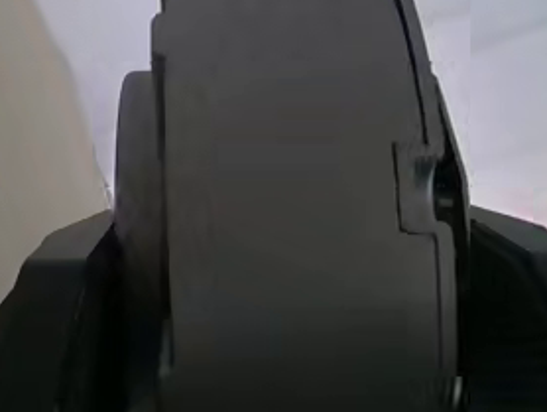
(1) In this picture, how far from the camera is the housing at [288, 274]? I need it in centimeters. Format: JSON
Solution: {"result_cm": 8.1}
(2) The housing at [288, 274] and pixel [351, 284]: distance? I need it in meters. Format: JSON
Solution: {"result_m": 0.006}
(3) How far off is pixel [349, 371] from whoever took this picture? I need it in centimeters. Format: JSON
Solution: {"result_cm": 8.1}
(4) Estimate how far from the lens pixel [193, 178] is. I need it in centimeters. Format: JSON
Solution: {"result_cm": 8.3}
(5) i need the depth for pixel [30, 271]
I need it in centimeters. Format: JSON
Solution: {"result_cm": 8.0}
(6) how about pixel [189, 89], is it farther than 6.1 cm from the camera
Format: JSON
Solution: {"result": true}
